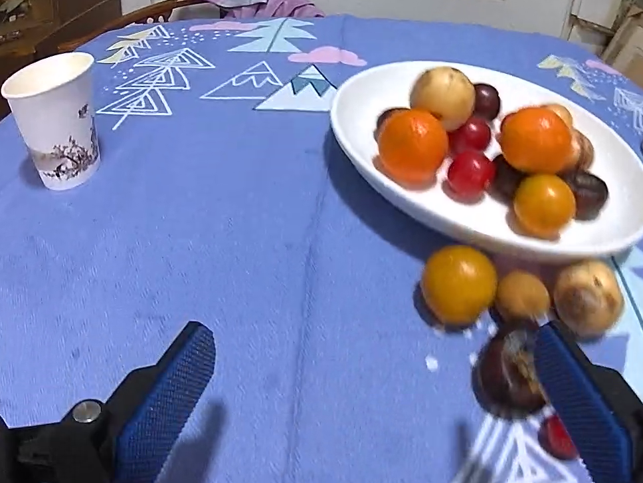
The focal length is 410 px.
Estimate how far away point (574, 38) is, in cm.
140.9
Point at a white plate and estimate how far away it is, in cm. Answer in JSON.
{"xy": [628, 216], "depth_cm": 25.8}
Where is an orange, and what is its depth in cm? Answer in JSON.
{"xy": [414, 144], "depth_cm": 24.4}
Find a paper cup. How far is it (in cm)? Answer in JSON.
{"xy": [48, 96], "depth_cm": 18.9}
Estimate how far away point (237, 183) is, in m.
0.263
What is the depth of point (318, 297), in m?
0.204
